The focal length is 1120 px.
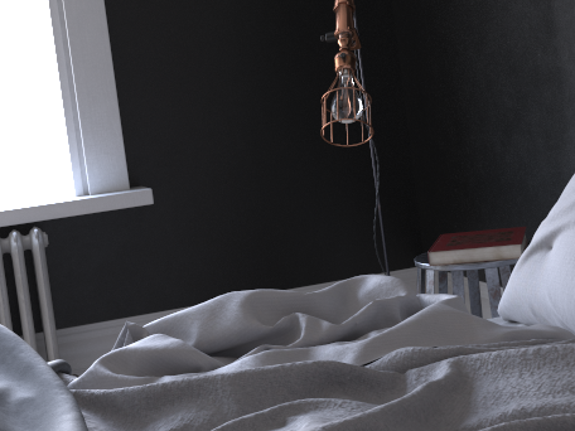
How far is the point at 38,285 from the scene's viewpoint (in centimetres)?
464

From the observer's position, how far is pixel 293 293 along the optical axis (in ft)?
7.88

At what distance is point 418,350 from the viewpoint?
6.65 ft

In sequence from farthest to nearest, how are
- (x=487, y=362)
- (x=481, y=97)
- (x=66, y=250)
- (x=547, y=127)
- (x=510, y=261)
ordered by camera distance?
(x=66, y=250)
(x=481, y=97)
(x=547, y=127)
(x=510, y=261)
(x=487, y=362)

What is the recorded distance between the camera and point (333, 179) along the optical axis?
5337 mm

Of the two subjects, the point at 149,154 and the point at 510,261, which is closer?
the point at 510,261

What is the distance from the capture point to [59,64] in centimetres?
485

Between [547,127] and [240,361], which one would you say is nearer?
[240,361]

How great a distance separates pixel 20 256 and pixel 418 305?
2551 millimetres

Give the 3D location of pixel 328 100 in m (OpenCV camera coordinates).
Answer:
(0.19, -0.55, 5.30)

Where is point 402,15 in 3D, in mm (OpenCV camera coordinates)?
(545, -945, 5255)

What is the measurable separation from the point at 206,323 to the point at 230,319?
0.06 metres

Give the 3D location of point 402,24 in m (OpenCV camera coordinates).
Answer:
(0.55, -0.91, 5.27)

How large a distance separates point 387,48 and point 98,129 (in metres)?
1.46

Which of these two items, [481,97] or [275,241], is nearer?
[481,97]

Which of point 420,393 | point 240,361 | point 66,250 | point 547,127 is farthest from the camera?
point 66,250

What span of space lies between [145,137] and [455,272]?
2.16 meters

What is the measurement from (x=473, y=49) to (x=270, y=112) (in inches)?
42.5

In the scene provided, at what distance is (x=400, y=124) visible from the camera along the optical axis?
5407 mm

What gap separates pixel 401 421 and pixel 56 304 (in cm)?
351

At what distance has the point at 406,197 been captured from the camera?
544cm

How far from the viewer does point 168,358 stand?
2.28 m

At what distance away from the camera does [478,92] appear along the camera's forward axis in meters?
4.61
